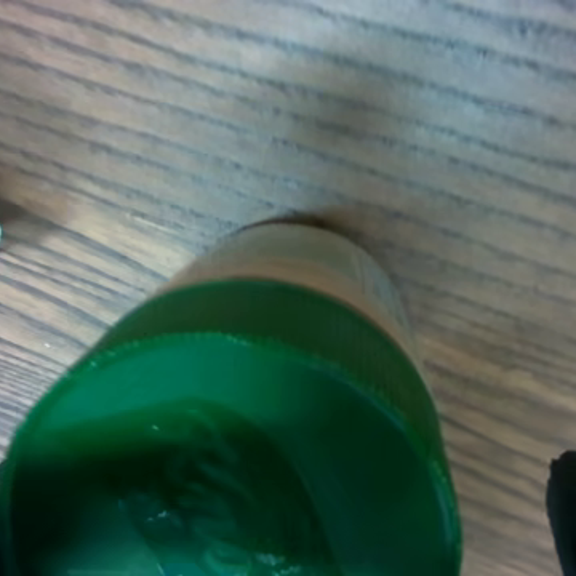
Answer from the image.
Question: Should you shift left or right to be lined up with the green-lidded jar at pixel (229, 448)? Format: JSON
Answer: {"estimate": "left"}

